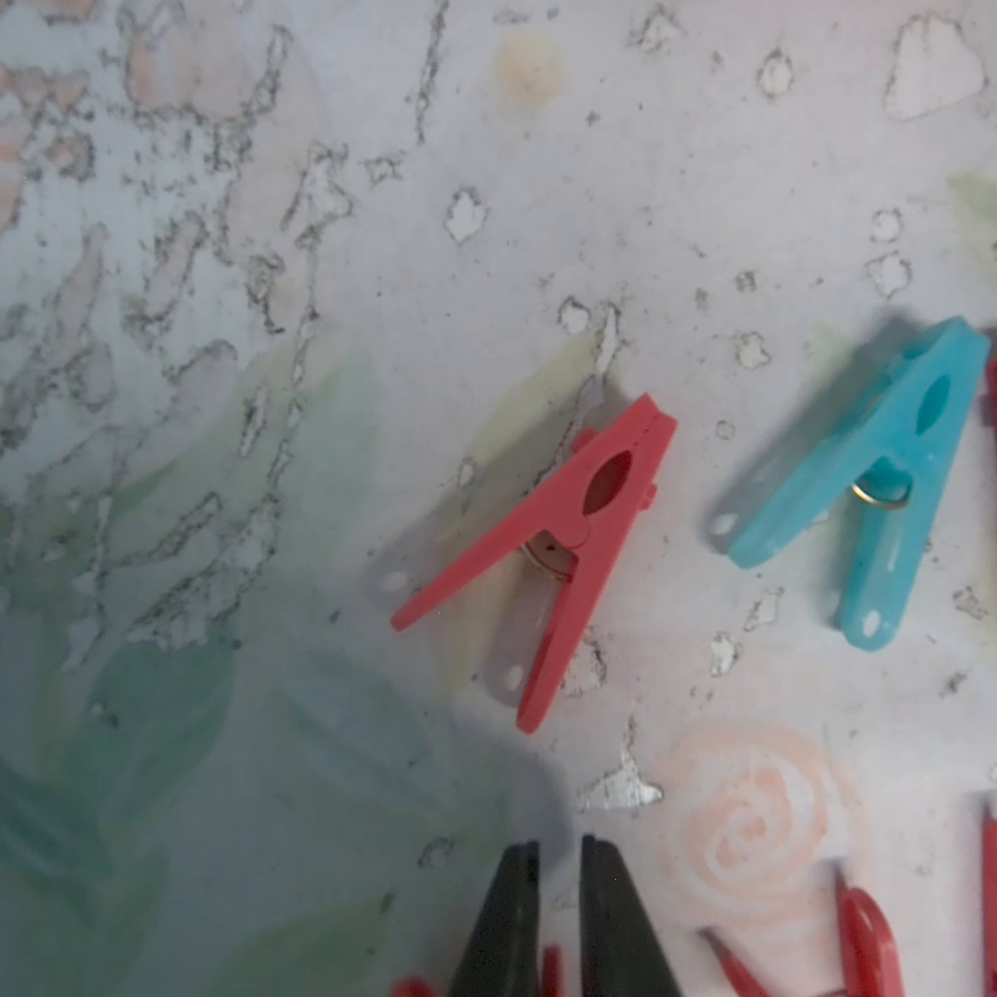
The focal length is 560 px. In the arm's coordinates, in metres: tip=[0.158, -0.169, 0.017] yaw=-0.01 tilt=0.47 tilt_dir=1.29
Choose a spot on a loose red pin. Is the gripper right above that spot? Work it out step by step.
Loose red pin: at (583, 536)
Where the gripper would land: (555, 822)
Offset right in the picture ~ 0.003 m
Offset up in the picture ~ 0.050 m
Picture right, in the arm's axes = (cos(yaw), sin(yaw)) = (cos(-0.01), sin(-0.01)) = (1.000, -0.010)
Picture up, in the arm's axes = (-sin(yaw), cos(yaw)) = (0.010, 1.000)
Move = offset right * picture right + offset up * picture up = 0.003 * (1.000, -0.010) + 0.050 * (0.010, 1.000) = (0.004, 0.050) m
New position = tip + move = (0.158, -0.169) + (0.004, 0.050) = (0.162, -0.119) m
Length of the move = sqrt(0.004**2 + 0.050**2) = 0.050 m
Lined up (within 0.02 m)? 0.050 >= 0.02, so no
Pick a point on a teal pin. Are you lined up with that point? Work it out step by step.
Teal pin: at (893, 458)
Where the gripper would land: (555, 822)
Offset right in the picture ~ 0.058 m
Offset up in the picture ~ 0.062 m
Picture right, in the arm's axes = (cos(yaw), sin(yaw)) = (cos(-0.01), sin(-0.01)) = (1.000, -0.010)
Picture up, in the arm's axes = (-sin(yaw), cos(yaw)) = (0.010, 1.000)
Move = offset right * picture right + offset up * picture up = 0.058 * (1.000, -0.010) + 0.062 * (0.010, 1.000) = (0.059, 0.061) m
New position = tip + move = (0.158, -0.169) + (0.059, 0.061) = (0.217, -0.108) m
Length of the move = sqrt(0.059**2 + 0.061**2) = 0.085 m
Lined up (within 0.02 m)? 0.085 >= 0.02, so no
